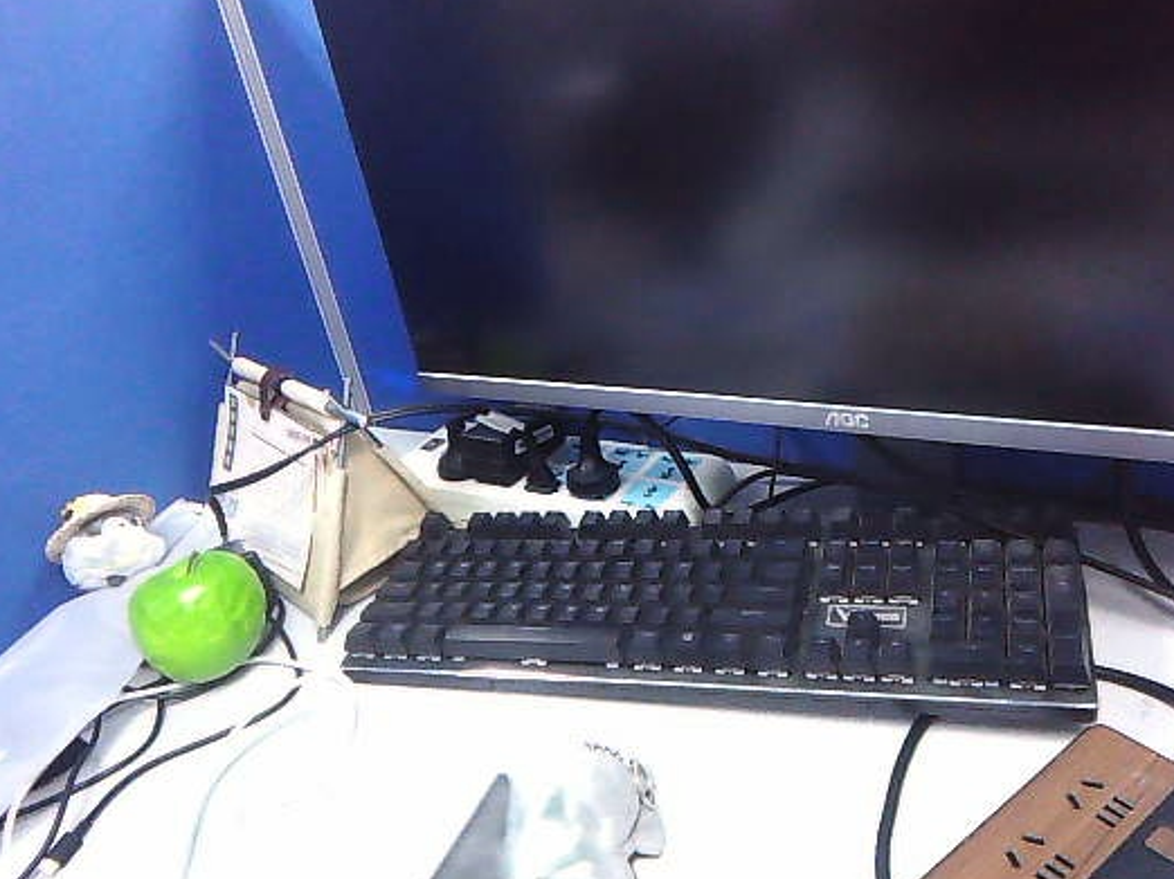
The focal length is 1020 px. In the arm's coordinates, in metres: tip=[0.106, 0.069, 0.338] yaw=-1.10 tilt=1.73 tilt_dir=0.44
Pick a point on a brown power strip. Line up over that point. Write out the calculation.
Brown power strip: pixel (1055, 850)
Spot straight below the gripper: below the image
Gap right in the image: about 0.132 m
Gap up in the image: about 0.242 m
Image right, in the arm's axes = (cos(yaw), sin(yaw)) = (cos(-1.10), sin(-1.10)) = (0.454, -0.891)
Image up, in the arm's axes = (-sin(yaw), cos(yaw)) = (0.891, 0.454)
Move = gap right * image right + gap up * image up = 0.132 * (0.454, -0.891) + 0.242 * (0.891, 0.454) = (0.276, -0.008) m
New position = tip + move = (0.106, 0.069) + (0.276, -0.008) = (0.382, 0.061) m
Length of the move = sqrt(0.276^2 + (-0.008)^2) = 0.276 m
Already lined up (within 0.02 m)? 0.276 >= 0.02, so no
